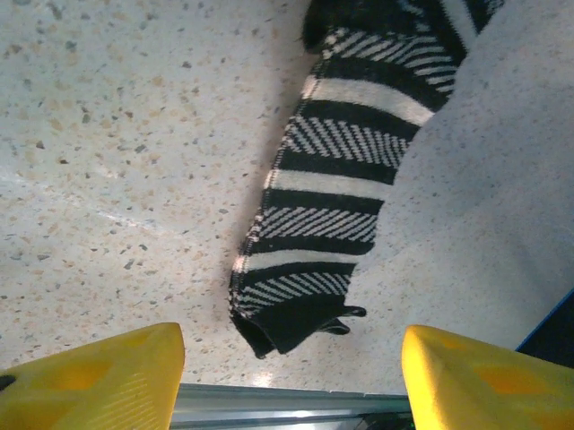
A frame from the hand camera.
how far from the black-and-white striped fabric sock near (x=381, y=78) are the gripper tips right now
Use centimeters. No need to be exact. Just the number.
12
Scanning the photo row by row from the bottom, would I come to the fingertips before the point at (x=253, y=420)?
no
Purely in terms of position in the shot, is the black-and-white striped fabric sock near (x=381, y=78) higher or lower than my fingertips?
higher
